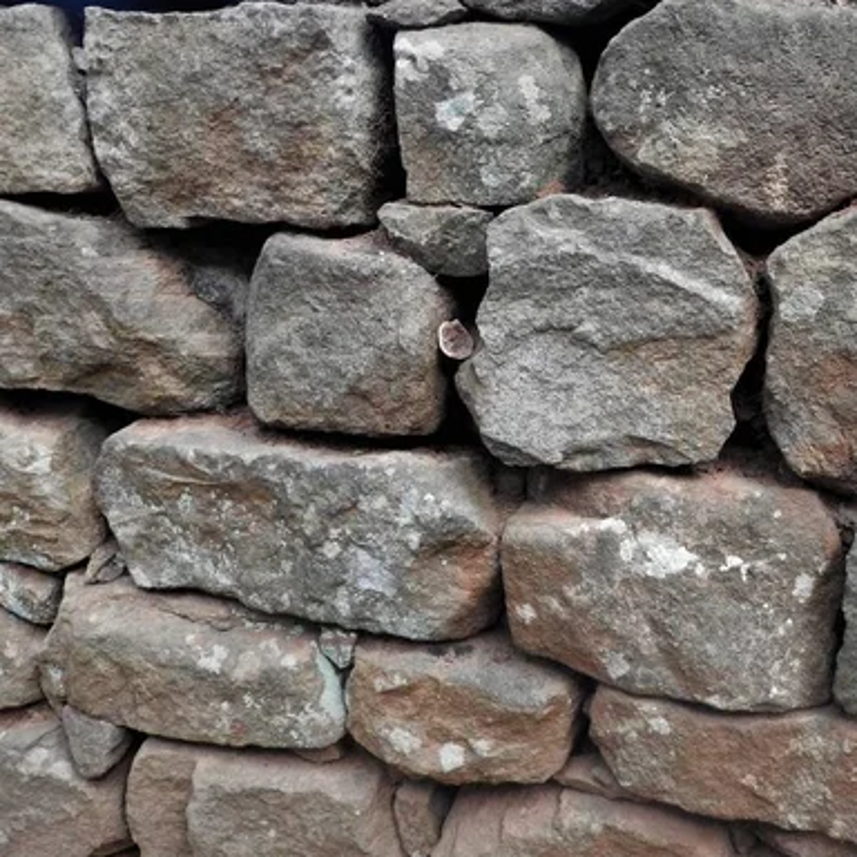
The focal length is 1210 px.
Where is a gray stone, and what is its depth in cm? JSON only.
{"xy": [309, 525], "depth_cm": 111.7}
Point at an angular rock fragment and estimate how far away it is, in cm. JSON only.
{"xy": [800, 773], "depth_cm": 107.2}
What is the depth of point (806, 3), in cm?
98.0
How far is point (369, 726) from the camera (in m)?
1.158
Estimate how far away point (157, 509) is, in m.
1.169
